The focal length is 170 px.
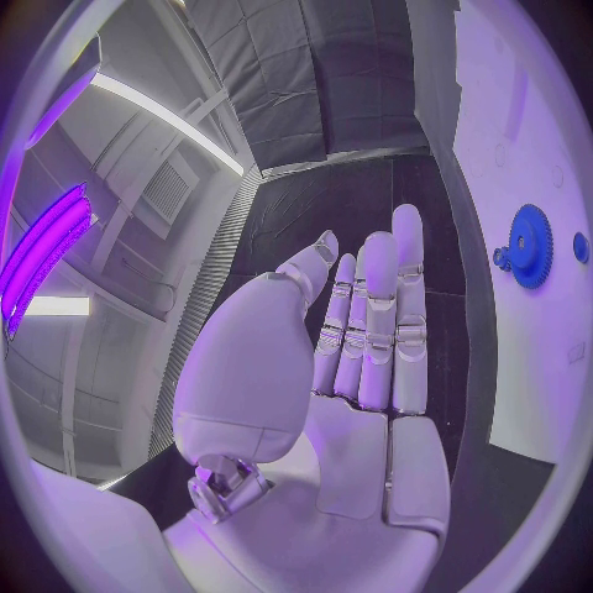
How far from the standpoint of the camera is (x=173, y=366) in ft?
3.269

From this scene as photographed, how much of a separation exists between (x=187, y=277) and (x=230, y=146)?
6.526 ft

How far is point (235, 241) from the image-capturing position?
3.999 ft

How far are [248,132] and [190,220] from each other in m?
1.130

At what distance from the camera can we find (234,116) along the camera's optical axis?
1902 millimetres

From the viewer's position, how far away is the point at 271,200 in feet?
3.996

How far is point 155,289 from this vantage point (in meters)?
1.379

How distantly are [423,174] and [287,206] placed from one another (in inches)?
35.43

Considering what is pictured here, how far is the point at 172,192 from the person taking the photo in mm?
1409

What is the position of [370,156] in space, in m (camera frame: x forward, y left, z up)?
(0.957, -0.494, 0.793)

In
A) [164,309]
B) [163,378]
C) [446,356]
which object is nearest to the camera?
[446,356]

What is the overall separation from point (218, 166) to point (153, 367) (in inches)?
86.80

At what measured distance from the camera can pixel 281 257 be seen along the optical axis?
949 millimetres

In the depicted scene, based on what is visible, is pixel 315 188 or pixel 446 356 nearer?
pixel 446 356

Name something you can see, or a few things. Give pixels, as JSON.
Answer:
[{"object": "blue gear", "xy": [533, 245]}]

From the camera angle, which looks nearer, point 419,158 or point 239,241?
point 419,158

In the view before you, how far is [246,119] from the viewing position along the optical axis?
2.921 feet

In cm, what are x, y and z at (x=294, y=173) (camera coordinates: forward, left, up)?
(123.3, 3.8, 81.4)
